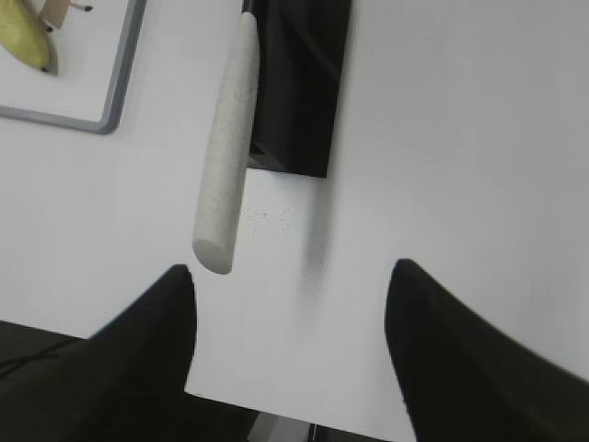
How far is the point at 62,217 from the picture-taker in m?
0.386

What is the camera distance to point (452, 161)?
13.83 inches

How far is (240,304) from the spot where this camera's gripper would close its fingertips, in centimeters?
25.1

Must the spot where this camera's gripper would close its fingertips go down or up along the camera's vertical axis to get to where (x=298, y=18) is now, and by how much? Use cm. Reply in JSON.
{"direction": "up", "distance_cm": 14.0}

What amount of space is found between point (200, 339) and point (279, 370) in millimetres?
68

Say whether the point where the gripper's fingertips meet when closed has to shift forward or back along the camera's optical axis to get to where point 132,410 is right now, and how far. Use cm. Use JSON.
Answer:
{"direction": "back", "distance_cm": 4.3}

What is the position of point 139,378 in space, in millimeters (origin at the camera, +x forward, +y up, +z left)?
(81, -31, 28)

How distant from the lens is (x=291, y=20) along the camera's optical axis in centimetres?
27.1

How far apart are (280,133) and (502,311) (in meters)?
0.210

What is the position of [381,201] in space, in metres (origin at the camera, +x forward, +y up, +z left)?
(0.355, 0.002, -0.067)

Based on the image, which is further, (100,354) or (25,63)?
(25,63)

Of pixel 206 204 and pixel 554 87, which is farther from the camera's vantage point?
pixel 554 87

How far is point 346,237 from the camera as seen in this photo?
0.356m

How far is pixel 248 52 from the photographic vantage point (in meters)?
0.236

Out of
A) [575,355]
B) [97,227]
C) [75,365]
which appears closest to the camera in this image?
[75,365]

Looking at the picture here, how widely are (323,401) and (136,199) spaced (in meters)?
0.221

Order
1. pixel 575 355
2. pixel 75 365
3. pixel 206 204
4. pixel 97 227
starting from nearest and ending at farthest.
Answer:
pixel 75 365 < pixel 206 204 < pixel 575 355 < pixel 97 227

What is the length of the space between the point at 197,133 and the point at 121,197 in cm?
8.4

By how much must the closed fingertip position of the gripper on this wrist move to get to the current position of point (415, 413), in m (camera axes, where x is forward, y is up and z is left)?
(-0.020, -0.021, -0.028)

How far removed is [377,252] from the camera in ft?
1.155

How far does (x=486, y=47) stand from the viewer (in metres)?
0.357

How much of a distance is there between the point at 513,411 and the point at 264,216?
12.21 inches

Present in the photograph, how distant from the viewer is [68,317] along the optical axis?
1.242ft

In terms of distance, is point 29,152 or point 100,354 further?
point 29,152

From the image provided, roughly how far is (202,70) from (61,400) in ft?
1.152

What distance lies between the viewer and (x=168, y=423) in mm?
100

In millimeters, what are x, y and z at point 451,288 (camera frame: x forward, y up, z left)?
(344, -64, -117)
